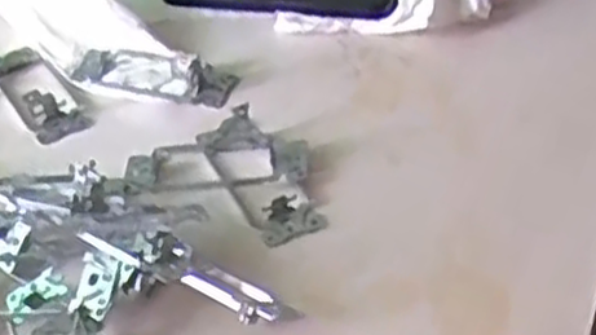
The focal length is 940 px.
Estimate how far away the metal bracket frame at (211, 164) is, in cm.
52.7
